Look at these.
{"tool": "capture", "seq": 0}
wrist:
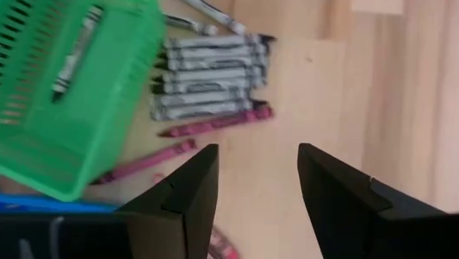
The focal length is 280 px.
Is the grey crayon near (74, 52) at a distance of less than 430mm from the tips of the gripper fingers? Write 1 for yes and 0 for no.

1

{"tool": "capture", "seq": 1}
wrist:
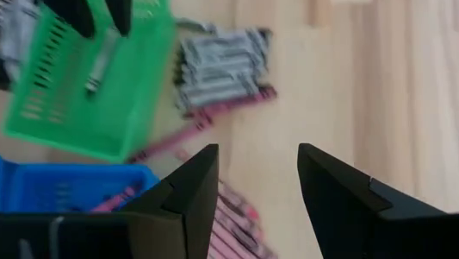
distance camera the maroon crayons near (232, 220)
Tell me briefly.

Around 241mm.

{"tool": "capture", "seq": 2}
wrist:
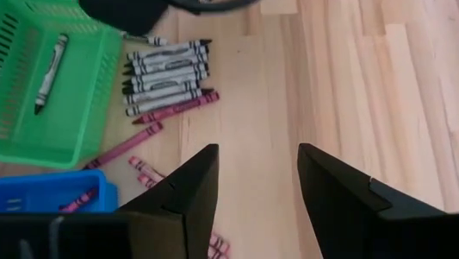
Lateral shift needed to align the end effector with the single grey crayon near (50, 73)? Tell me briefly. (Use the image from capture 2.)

That's 201mm to the left.

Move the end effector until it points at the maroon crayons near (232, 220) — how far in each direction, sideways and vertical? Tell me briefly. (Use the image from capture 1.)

The offset is 12mm to the left and 122mm down.

